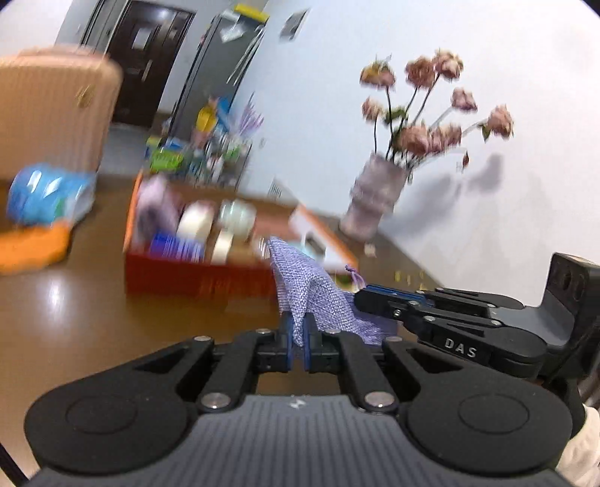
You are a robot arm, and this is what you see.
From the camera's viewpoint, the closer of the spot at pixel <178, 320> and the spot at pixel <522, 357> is the spot at pixel <522, 357>.
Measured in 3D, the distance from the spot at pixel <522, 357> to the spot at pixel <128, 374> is 199 mm.
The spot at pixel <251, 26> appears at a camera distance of 2261 mm.
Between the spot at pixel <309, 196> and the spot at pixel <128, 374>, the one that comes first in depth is the spot at pixel <128, 374>.
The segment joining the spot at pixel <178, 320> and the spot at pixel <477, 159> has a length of 857 mm.
